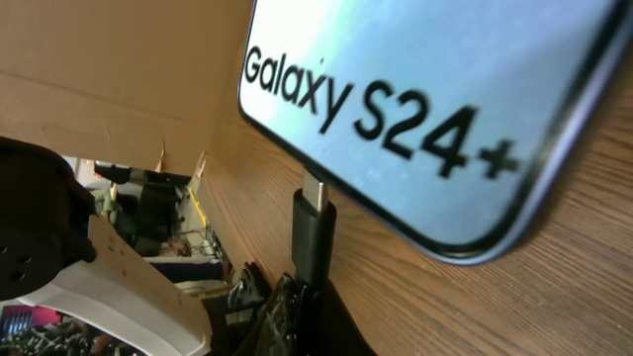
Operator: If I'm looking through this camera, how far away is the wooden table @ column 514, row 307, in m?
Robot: The depth is 0.254 m.
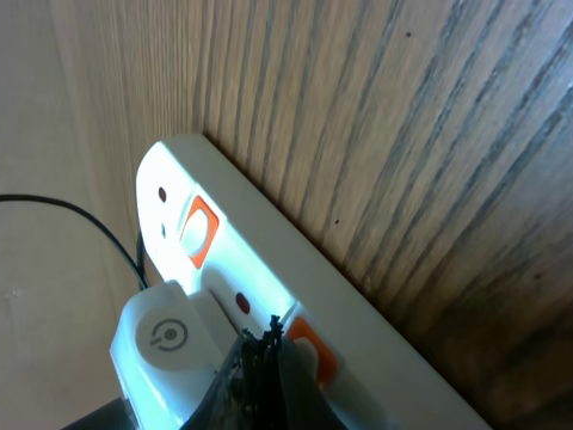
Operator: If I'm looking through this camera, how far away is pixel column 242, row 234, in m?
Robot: The depth is 0.114 m.
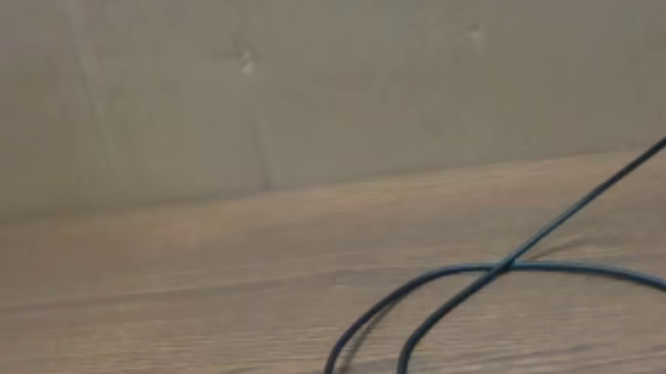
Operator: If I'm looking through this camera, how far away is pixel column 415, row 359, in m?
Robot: The depth is 0.403 m.
